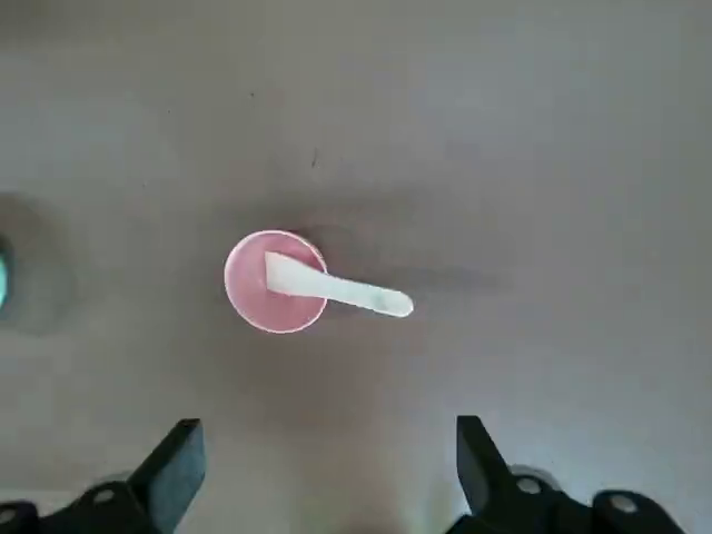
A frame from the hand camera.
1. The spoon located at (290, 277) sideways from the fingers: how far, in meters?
Maybe 0.07 meters to the left.
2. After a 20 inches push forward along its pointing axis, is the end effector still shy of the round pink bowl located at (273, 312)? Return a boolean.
false
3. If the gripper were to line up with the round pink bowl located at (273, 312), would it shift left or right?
Going by the photo, left.
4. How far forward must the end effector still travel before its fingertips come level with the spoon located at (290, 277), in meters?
0.35 meters or so.
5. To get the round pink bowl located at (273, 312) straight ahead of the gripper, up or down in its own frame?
The gripper should go down.
